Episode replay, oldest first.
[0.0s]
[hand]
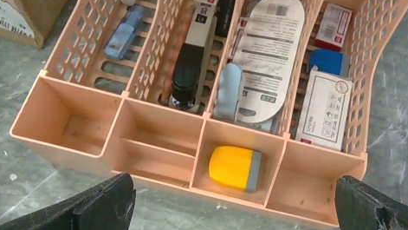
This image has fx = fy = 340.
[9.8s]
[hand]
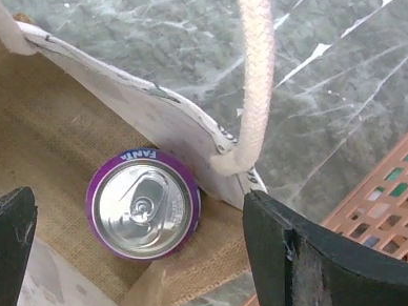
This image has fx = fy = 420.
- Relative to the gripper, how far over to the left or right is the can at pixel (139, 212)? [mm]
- 5 mm left
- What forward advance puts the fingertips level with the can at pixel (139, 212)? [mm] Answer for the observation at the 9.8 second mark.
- 31 mm
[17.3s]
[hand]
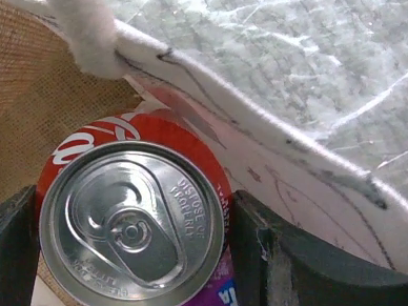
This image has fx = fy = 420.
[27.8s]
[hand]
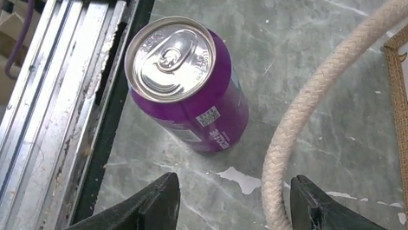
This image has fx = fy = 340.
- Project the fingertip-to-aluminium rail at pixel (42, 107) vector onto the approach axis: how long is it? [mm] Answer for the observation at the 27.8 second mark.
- 149 mm
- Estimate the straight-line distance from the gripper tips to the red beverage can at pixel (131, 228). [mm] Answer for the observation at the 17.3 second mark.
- 31 mm
